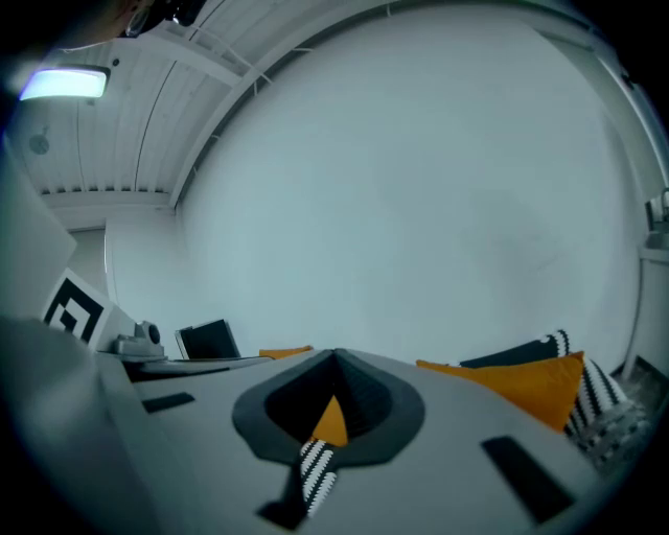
distance camera to point (253, 202):
81.4 cm
more distant of point (263, 347) / point (411, 246):
Point (263, 347)
point (262, 309) camera depth:
89.3 cm
point (410, 268) z distance from camera:
52.8 cm
d(point (410, 268), point (303, 329)):
58.9 cm
